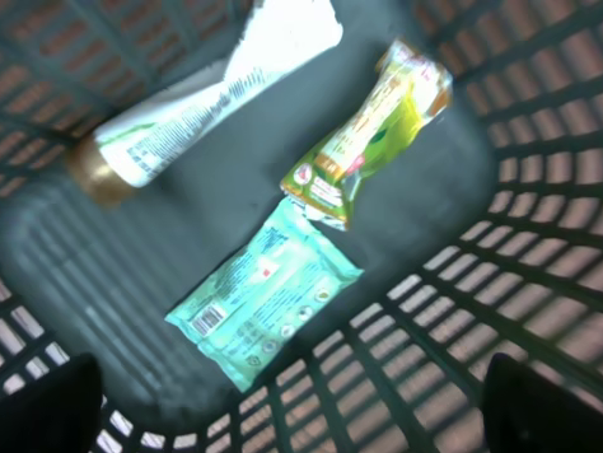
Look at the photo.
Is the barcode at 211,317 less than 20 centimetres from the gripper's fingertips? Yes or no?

no

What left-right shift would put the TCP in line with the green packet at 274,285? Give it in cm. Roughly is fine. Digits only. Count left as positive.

1

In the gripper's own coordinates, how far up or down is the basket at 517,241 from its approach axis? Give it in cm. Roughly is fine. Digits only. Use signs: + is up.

-5

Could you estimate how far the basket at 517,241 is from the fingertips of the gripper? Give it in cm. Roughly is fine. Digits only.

24

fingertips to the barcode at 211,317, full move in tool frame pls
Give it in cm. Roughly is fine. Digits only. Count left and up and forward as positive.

[6, -13, 19]

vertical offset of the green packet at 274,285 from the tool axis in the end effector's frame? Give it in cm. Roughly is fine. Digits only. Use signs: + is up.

-11

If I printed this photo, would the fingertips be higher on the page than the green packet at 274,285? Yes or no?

no

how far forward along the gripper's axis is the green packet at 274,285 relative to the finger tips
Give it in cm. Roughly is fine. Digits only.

20

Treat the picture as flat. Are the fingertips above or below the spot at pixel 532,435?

above

